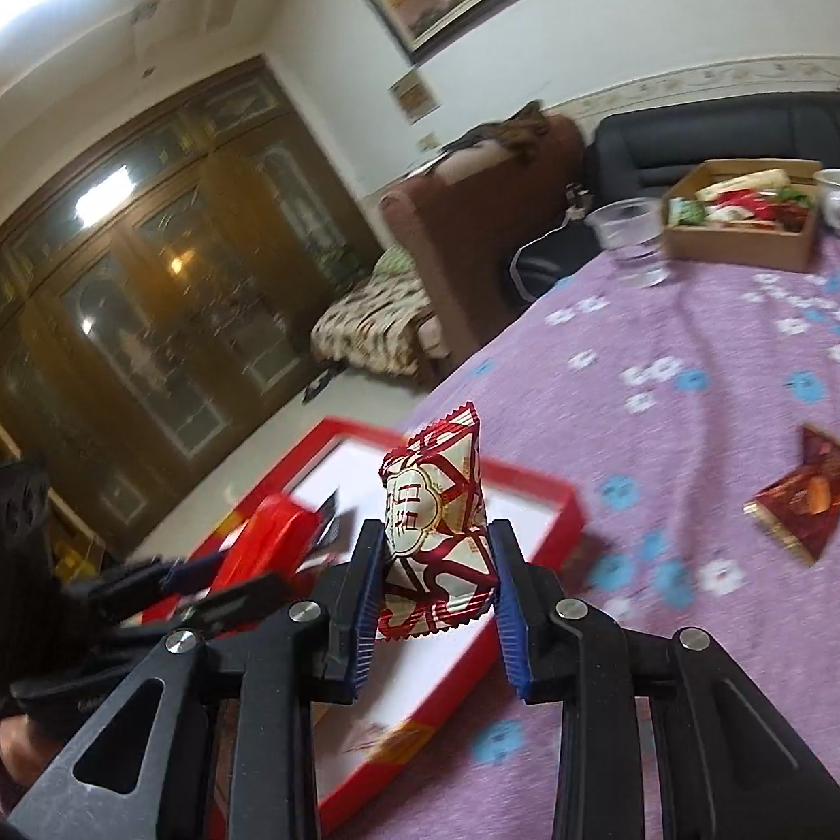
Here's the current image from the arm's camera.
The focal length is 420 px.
Which would survive longer if the image were gradually cropped from the left: the small dark red packet seen at (783, 509) or the red flower-print snack packet seen at (442, 577)? Format: JSON
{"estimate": "the small dark red packet"}
For the small dark red packet seen at (783, 509) to have a smaller x coordinate than the red flower-print snack packet seen at (442, 577), which way must the x-axis increase across the image: left or right? Format: JSON
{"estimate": "left"}
